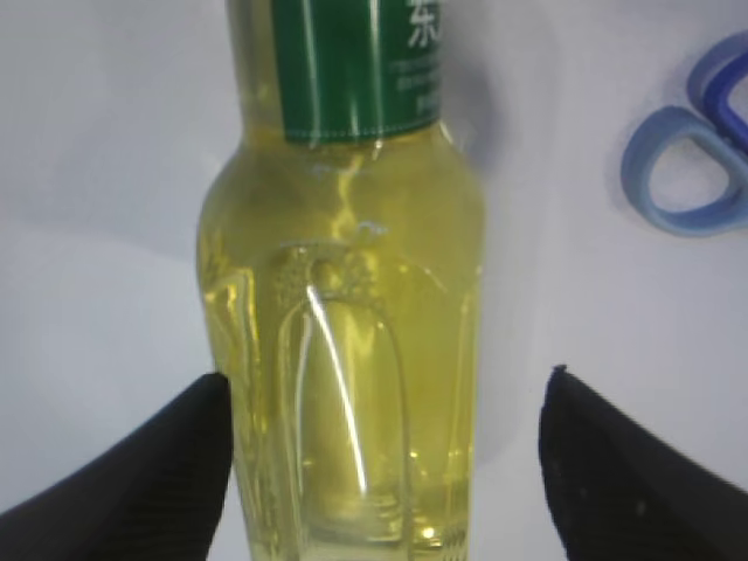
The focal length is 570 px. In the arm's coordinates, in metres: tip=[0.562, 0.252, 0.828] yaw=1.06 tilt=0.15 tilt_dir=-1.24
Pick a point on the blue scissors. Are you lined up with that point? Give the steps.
Blue scissors: at (720, 70)
Where the gripper would land: (403, 281)
Offset right in the picture ≈ 0.071 m
Offset up in the picture ≈ 0.061 m
Picture right, in the arm's axes = (cos(yaw), sin(yaw)) = (cos(1.06), sin(1.06)) = (0.489, 0.872)
Picture up, in the arm's axes = (-sin(yaw), cos(yaw)) = (-0.872, 0.489)
Move = offset right × picture right + offset up × picture up = 0.071 × (0.489, 0.872) + 0.061 × (-0.872, 0.489) = (-0.018, 0.092) m
New position = tip + move = (0.562, 0.252) + (-0.018, 0.092) = (0.544, 0.344) m
Distance to move = √((-0.018)² + 0.092²) = 0.094 m
Lined up (within 0.02 m)? 0.094 ≥ 0.02, so no
